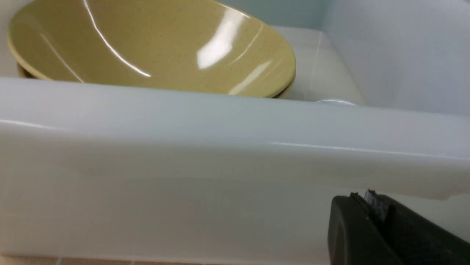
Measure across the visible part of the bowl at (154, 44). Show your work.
Real span ≈ 21.9 cm
Edges: (7, 29), (293, 53)
Span in pixels = √((293 − 7)² + (53 − 29)²) = 287 px
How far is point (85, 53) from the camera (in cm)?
29.3
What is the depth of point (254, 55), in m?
0.33
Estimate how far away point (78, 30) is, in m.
0.29
